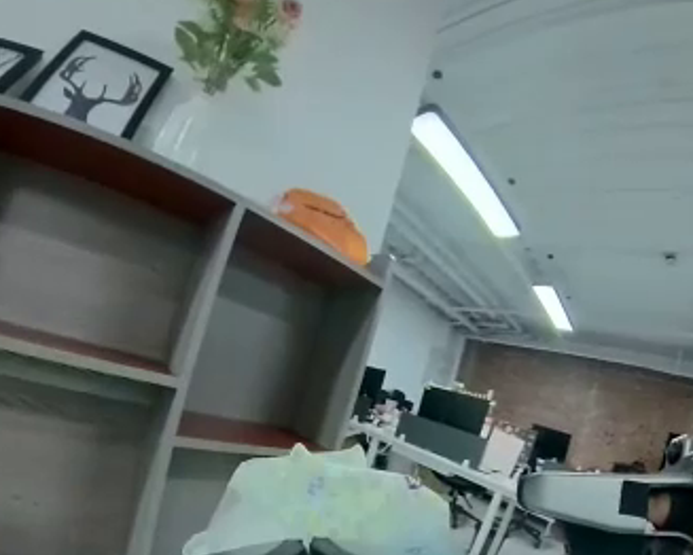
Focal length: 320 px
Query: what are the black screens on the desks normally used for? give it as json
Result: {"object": "monitor", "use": "displaying output from a computer"}
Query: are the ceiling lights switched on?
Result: yes, they're on
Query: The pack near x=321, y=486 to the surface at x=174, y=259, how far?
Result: Roughly 1.4ft
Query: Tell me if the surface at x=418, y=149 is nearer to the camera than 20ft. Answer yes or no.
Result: Yes
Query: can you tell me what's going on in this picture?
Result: it's a tilted view of an office with a shelf holding a framed deer picture, flowers in a vase and an orange item, a pale crinkly item near the gripper, and desks with monitors in the background.
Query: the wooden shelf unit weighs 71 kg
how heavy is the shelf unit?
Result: 71 kg
